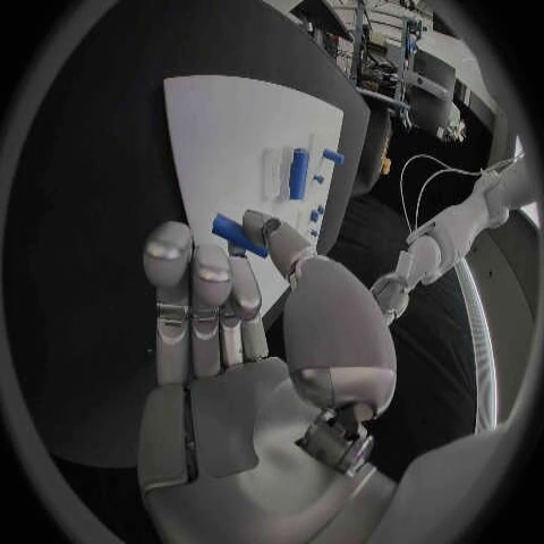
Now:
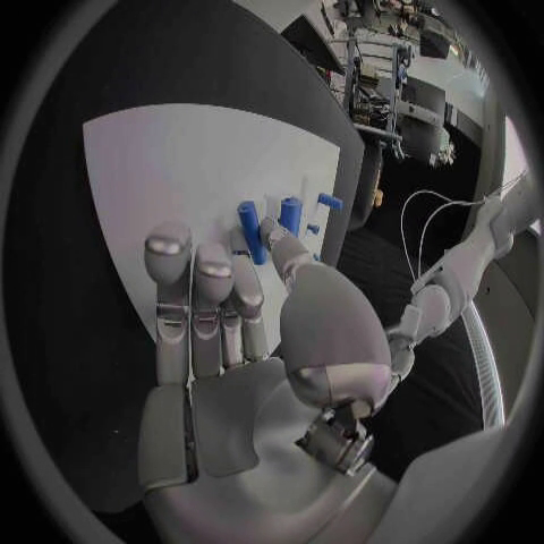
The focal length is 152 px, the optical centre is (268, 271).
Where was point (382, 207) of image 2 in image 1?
[389, 176]
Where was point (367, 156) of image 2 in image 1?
[374, 122]
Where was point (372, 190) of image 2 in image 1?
[379, 157]
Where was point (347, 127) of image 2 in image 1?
[352, 94]
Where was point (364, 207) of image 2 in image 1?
[370, 172]
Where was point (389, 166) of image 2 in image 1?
[397, 134]
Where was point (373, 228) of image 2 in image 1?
[380, 196]
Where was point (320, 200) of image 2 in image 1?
[325, 154]
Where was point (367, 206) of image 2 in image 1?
[374, 172]
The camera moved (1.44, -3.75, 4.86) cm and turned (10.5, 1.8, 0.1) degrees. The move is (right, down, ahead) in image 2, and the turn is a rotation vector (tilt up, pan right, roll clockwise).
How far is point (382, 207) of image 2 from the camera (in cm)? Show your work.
Match in image 1: (389, 176)
Lens distortion: too large to triangulate
Depth: about 237.1 cm
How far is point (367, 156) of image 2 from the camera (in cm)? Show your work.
Match in image 1: (374, 122)
Lens distortion: too large to triangulate
Depth: about 101.6 cm
